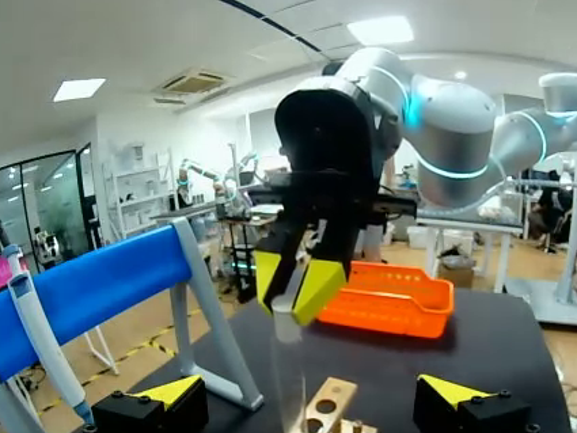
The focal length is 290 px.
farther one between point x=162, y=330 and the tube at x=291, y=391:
Point x=162, y=330.
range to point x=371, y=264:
63 centimetres.
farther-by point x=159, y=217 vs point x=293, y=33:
52 centimetres.
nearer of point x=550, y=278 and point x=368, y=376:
Point x=368, y=376.
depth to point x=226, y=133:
610 centimetres.
